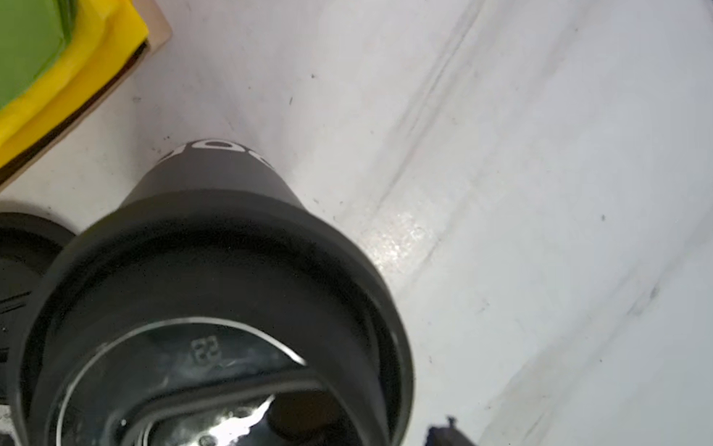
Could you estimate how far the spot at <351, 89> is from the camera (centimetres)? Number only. 20.1
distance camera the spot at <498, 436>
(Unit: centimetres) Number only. 28.6
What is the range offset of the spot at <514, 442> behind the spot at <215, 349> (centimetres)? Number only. 20.5
